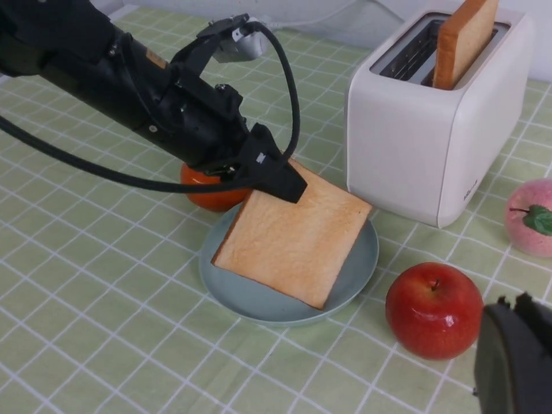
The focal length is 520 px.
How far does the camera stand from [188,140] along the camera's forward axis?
15.12 inches

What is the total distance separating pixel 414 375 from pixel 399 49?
31.4 centimetres

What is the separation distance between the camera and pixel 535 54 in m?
0.73

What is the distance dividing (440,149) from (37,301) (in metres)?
0.44

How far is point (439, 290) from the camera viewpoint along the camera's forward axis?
41.3 centimetres

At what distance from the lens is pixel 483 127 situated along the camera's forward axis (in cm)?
48.0

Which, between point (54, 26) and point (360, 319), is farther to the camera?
point (360, 319)

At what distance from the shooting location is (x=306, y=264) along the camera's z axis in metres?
0.48

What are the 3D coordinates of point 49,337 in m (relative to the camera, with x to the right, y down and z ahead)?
(-0.224, 0.130, 0.532)

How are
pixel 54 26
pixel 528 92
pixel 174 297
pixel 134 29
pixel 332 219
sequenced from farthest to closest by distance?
pixel 134 29 > pixel 528 92 > pixel 174 297 > pixel 332 219 > pixel 54 26

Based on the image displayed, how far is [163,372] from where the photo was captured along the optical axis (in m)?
0.48

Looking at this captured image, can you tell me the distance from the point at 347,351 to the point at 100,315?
0.25 meters

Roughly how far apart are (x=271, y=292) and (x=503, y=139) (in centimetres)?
31.5

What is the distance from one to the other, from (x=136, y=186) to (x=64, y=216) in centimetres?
32.9

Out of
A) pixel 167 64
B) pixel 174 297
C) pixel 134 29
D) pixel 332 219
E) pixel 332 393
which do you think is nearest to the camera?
pixel 167 64

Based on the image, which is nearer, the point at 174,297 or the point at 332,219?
the point at 332,219

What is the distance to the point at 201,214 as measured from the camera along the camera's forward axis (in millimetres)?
633

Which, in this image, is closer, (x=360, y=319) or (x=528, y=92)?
(x=360, y=319)

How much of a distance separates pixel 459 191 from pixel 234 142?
0.758 ft

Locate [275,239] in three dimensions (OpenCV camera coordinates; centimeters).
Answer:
(0.0, 2.9, 46.5)

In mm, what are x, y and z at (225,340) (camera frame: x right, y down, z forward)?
(-48, 126, 497)

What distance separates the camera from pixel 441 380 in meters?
0.43

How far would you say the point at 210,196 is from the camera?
23.50 inches
